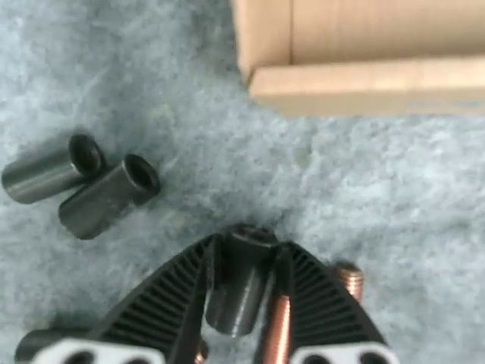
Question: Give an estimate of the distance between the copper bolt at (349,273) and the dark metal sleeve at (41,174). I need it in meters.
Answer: 0.100 m

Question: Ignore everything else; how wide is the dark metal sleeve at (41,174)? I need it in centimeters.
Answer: 1.4 cm

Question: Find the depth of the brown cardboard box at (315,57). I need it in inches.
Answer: 3.8 in

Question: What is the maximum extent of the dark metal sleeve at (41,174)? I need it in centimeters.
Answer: 3.4 cm

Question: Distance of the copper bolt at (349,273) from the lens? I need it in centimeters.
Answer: 10.1 cm

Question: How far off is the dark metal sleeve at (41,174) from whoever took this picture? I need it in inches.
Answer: 4.3 in

